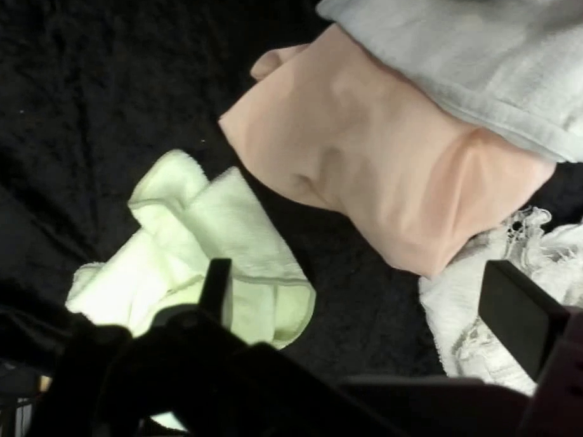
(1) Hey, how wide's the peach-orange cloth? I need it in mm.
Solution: 94 millimetres
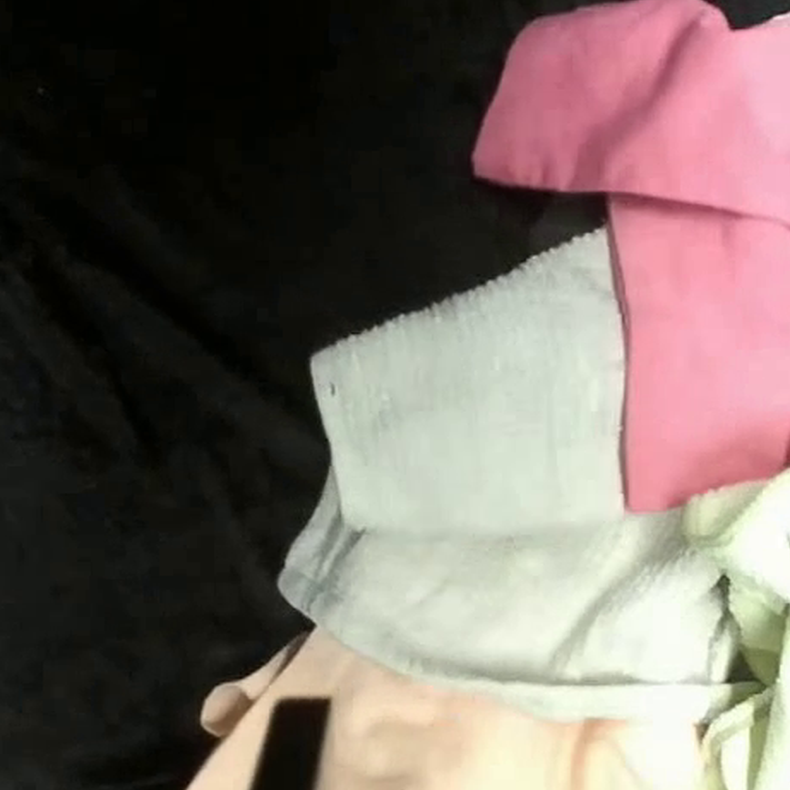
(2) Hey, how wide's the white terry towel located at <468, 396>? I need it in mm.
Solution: 110 millimetres
